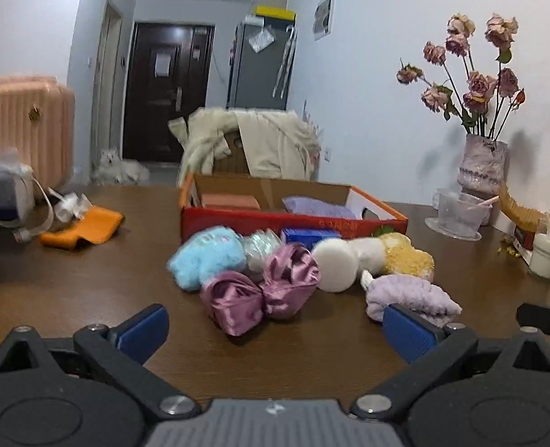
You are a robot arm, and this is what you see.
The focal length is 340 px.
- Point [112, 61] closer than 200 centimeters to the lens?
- no
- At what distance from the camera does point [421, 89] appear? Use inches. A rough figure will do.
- Roughly 46 inches from the viewpoint.
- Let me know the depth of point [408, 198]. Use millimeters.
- Roughly 1278 millimeters from the viewpoint.
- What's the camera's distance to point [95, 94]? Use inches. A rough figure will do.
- That's 127 inches.
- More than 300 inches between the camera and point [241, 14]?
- no
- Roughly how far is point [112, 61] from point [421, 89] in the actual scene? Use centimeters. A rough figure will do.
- Just about 380 centimeters.
